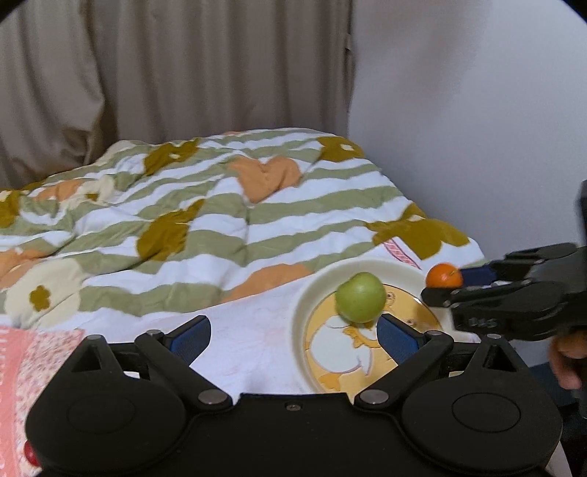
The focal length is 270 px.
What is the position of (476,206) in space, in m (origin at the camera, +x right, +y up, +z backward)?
(0.560, 0.153, -0.699)

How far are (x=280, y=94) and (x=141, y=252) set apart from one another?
101.3 centimetres

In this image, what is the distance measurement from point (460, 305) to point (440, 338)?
8.9 cm

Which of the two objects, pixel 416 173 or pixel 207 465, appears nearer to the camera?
pixel 207 465

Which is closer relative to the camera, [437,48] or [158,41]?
[437,48]

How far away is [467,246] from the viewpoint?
20.17 inches

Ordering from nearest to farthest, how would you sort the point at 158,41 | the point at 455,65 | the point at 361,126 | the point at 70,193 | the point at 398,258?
the point at 398,258 < the point at 455,65 < the point at 70,193 < the point at 158,41 < the point at 361,126

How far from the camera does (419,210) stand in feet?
2.179

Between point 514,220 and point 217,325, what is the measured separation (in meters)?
0.772

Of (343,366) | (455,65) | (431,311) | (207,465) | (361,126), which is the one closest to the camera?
(207,465)

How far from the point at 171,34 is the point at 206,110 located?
420mm

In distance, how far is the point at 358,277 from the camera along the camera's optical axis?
27.0 centimetres

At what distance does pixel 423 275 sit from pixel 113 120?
4.215 feet

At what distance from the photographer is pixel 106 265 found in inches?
21.54

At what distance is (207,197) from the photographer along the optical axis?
698 millimetres

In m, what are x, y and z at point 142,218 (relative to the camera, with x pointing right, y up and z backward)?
(-0.421, 0.103, -0.672)

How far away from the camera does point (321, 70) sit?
43.26 inches

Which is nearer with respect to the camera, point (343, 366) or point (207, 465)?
point (207, 465)

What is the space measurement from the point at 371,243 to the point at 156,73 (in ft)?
3.650

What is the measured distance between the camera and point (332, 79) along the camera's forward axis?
3.642 feet

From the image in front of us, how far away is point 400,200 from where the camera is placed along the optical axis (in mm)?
739

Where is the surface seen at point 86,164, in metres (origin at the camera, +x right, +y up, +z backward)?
(-0.938, 0.411, -0.921)

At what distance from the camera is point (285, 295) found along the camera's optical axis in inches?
13.00
